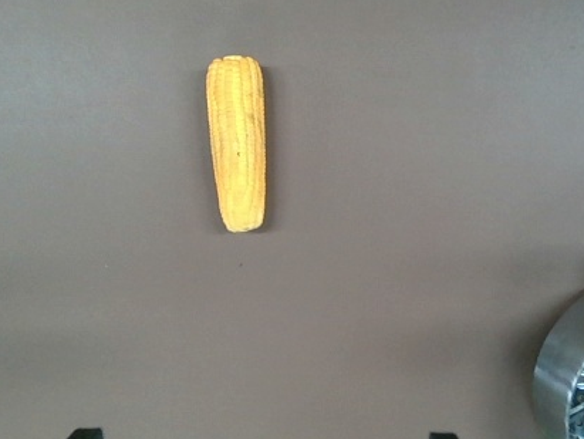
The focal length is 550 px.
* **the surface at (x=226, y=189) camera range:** 0.498 m.
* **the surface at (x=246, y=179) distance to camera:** 0.494 m.
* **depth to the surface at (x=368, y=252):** 0.544 m.
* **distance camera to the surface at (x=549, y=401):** 0.520 m.
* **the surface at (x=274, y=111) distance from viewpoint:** 0.528 m.
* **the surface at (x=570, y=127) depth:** 0.523 m.
